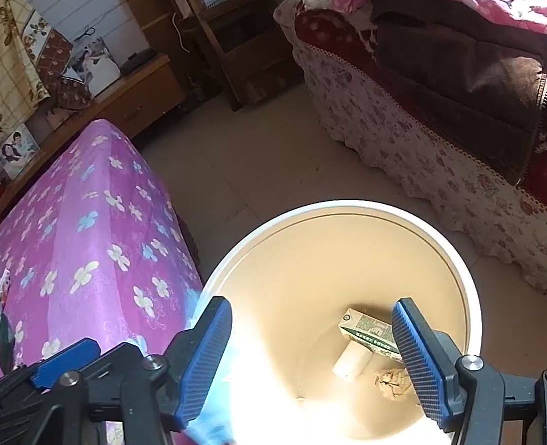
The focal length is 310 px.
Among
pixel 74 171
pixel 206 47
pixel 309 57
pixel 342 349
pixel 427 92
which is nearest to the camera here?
pixel 427 92

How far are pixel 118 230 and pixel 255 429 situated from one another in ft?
0.977

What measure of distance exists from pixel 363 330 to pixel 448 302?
7.69 inches

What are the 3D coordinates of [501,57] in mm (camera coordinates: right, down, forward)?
(268, -201, 254)

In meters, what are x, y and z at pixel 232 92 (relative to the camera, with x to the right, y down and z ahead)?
(-0.195, -0.588, 1.309)

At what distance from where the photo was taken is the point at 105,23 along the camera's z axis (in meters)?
1.212

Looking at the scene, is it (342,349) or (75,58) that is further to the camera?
(75,58)

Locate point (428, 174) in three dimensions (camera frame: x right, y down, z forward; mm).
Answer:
(298, -93, 537)

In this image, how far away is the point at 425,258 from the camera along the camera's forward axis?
268mm

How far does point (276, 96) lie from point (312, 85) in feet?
1.948

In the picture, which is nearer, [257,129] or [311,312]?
[311,312]

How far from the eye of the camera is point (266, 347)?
39.0 cm

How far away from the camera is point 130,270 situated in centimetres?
34.3

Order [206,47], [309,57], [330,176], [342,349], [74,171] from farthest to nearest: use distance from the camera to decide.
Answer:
[206,47], [330,176], [309,57], [74,171], [342,349]

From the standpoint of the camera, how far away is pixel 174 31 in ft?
4.615

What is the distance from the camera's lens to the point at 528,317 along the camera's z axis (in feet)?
1.387

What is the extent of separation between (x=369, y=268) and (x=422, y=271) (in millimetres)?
88

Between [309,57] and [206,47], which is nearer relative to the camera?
[309,57]

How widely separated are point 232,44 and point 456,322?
142.1cm

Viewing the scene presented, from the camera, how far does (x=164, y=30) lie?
1.383m

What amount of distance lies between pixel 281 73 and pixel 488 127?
1179 mm

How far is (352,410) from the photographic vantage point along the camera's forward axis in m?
0.365

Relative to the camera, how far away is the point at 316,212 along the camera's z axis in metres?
0.324
